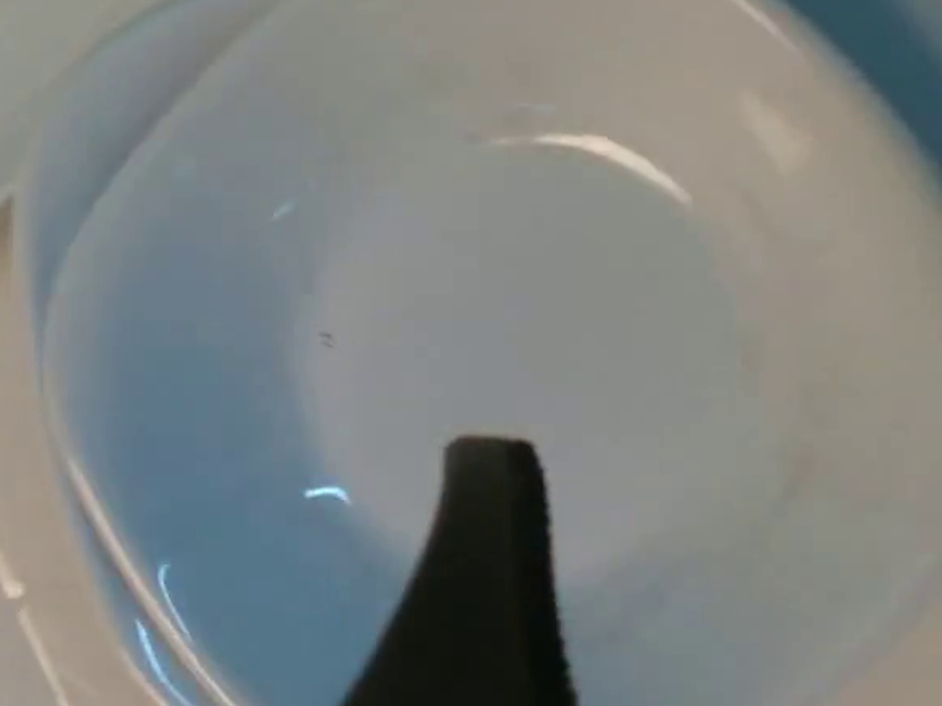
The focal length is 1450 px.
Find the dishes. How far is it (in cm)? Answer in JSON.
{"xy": [511, 248], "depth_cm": 23.1}
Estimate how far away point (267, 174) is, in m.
0.229
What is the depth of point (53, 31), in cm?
26.1
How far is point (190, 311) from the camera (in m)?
0.227
